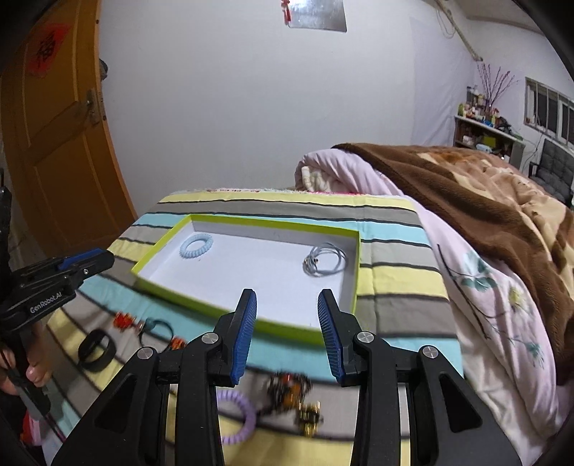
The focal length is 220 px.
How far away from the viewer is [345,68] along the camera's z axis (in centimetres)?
104.5

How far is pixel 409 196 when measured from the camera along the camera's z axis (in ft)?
1.589

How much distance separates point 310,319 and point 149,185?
1385 mm

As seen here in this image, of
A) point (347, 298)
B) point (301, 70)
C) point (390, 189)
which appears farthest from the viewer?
point (301, 70)

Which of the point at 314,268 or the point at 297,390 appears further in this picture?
the point at 314,268

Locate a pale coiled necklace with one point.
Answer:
[324,264]

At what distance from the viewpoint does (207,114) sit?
3.443 ft

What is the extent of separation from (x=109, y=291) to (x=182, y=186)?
114.6cm

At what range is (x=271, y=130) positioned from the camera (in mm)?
1204

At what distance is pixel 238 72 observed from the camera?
3.093 ft

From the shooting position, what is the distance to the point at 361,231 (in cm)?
32.1

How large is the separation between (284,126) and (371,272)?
1203mm

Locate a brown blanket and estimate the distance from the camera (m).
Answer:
[465, 200], 0.424 m

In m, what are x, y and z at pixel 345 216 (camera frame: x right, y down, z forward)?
(0.100, -0.041, 0.359)

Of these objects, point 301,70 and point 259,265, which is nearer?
point 259,265

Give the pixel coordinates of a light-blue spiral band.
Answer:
(196, 246)

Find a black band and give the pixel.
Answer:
(96, 349)

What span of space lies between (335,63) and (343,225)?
4.236 ft

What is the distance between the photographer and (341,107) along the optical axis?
1.205 metres

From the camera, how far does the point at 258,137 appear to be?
1208 millimetres

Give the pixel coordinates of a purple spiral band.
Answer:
[239,415]

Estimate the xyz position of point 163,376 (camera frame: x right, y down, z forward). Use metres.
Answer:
(-0.045, 0.050, 0.061)
